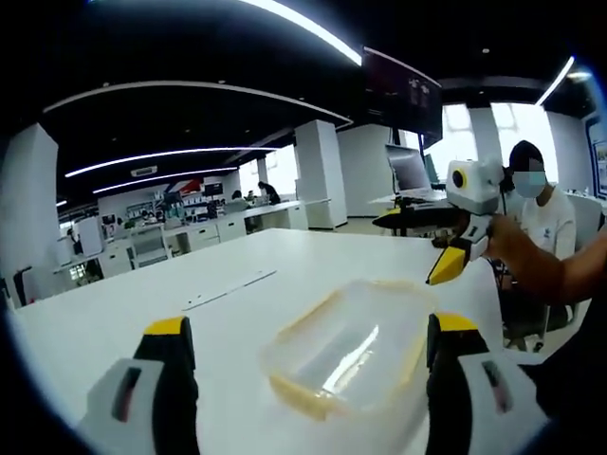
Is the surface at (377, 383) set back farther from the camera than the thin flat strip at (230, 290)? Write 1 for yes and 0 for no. 0
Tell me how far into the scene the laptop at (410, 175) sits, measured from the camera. About 32.6 inches.
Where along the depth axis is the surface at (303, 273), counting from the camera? Somewhere near 21.1 inches.
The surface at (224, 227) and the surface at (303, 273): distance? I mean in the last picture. My estimate is 81.4 inches.
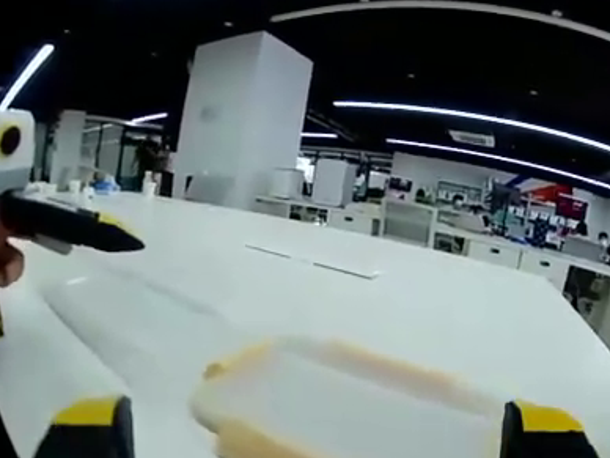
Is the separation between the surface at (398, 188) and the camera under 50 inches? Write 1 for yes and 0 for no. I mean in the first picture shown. 1
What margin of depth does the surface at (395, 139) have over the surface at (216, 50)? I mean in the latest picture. Estimated 80.3 inches.
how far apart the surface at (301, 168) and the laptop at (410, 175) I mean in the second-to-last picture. Approximately 157.2 inches.
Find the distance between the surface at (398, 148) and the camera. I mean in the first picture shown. Its depth is about 32.9 inches.
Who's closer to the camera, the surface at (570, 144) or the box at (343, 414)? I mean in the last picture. The nearer one is the box at (343, 414).
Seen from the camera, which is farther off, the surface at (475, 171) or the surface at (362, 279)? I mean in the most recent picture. The surface at (475, 171) is further.
